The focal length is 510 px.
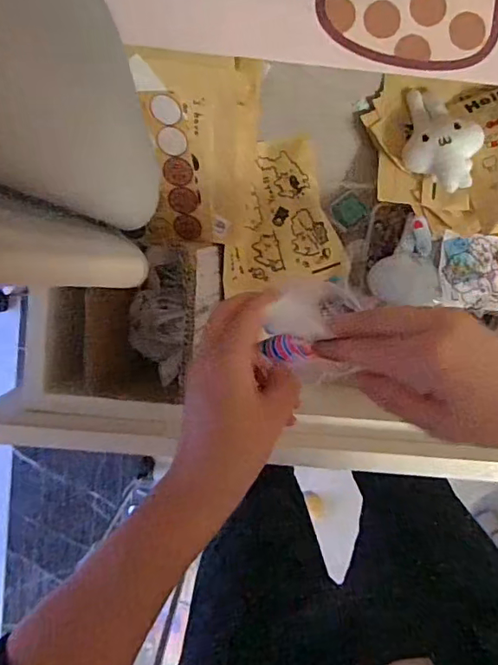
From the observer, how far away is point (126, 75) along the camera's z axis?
0.953 feet

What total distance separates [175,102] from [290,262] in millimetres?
188

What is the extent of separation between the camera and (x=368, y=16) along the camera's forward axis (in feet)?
1.147

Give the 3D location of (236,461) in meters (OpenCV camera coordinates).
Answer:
(-0.005, 0.070, 0.301)

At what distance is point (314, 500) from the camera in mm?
1271

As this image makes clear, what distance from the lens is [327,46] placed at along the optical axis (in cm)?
35.9

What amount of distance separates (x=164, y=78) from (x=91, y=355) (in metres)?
0.244

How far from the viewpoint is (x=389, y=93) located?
492 millimetres

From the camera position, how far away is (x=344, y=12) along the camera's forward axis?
35.2 centimetres

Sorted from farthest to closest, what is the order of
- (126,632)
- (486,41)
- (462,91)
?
1. (462,91)
2. (486,41)
3. (126,632)

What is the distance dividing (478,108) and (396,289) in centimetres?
19.3

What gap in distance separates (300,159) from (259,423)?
31.4 cm

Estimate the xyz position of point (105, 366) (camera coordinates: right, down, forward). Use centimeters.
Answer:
(-12.6, 2.7, 48.1)

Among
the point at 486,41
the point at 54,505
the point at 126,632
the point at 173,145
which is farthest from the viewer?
the point at 54,505

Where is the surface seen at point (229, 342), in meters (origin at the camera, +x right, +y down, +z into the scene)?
(-0.011, 0.004, 0.315)

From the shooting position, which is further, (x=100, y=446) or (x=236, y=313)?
(x=100, y=446)

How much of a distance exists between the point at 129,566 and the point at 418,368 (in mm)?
185

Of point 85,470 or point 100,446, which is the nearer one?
point 100,446

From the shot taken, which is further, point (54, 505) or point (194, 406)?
point (54, 505)

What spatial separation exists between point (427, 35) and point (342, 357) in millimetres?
250

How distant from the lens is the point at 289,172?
0.509 m

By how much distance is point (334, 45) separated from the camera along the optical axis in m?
0.358

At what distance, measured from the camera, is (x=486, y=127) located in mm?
451
